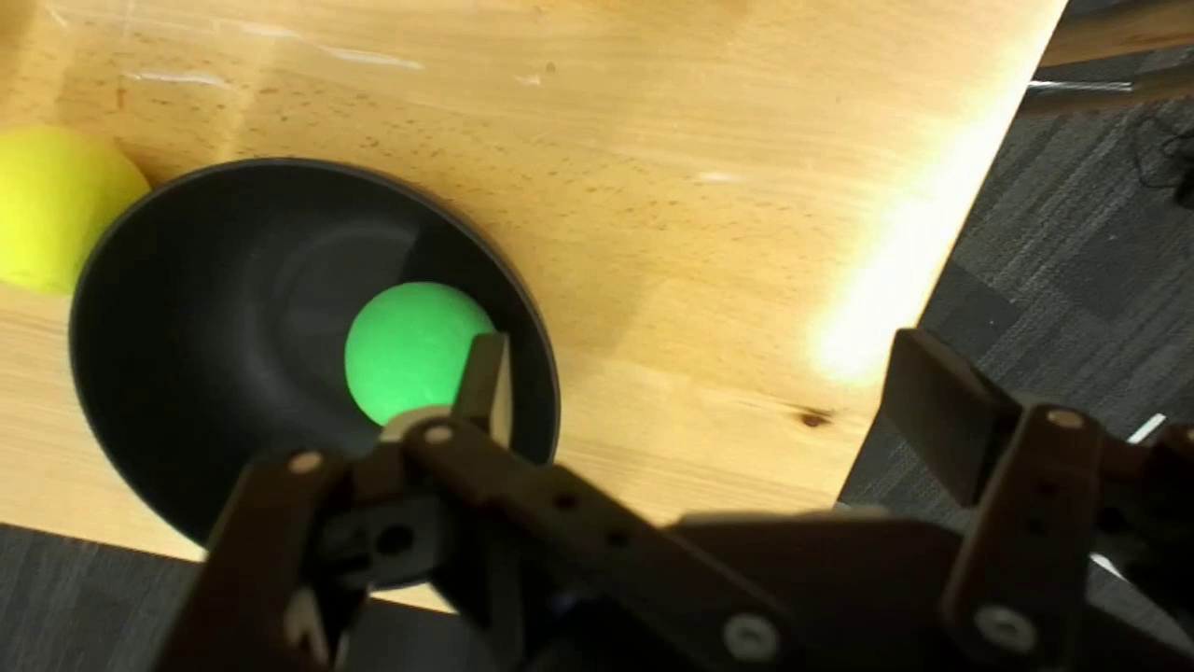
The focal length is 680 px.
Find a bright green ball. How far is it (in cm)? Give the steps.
Location: (416, 350)
Opposite edges: (369, 417), (447, 285)
Span in the image = sqrt((447 - 369)**2 + (417 - 285)**2) = 153 px
Physical span ~ 6.0 cm
Distance = focal length * physical span / span in the image = 680 * 6.0 / 153 = 26.7 cm
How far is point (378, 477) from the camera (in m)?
0.105
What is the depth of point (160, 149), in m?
0.290
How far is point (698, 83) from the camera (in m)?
0.267
